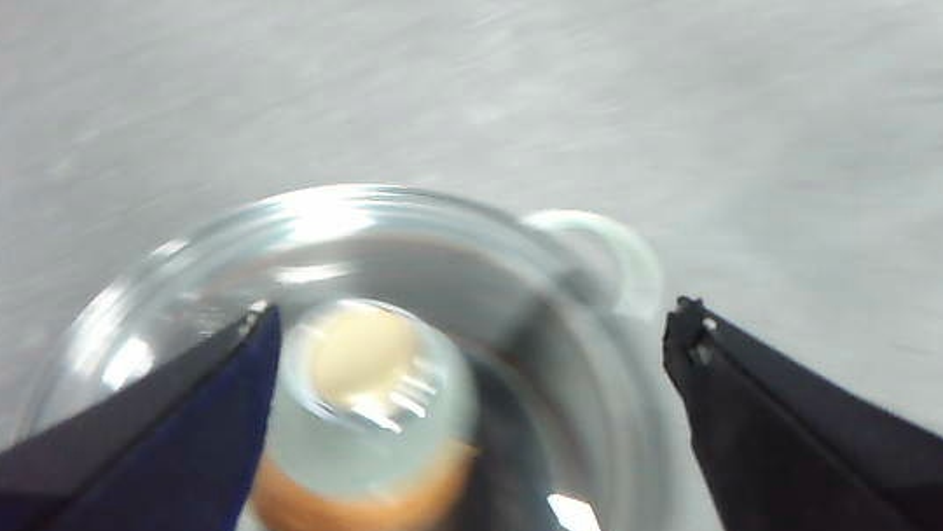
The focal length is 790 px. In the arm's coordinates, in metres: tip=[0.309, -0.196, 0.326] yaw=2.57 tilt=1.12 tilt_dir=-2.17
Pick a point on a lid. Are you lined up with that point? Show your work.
Lid: pixel (545, 324)
Spot straight below the gripper: below the picture
Offset right in the picture ≈ 0.043 m
Offset up in the picture ≈ 0.125 m
Picture right, in the arm's axes = (cos(yaw), sin(yaw)) = (cos(2.57), sin(2.57)) = (-0.841, 0.541)
Picture up, in the arm's axes = (-sin(yaw), cos(yaw)) = (-0.541, -0.841)
Move = offset right × picture right + offset up × picture up = 0.043 × (-0.841, 0.541) + 0.125 × (-0.541, -0.841) = (-0.104, -0.082) m
Goal = tip + move = (0.309, -0.196) + (-0.104, -0.082) = (0.205, -0.278) m
Length of the move = √((-0.104)² + (-0.082)²) = 0.132 m
Lined up (within 0.02 m)? 0.132 ≥ 0.02, so no
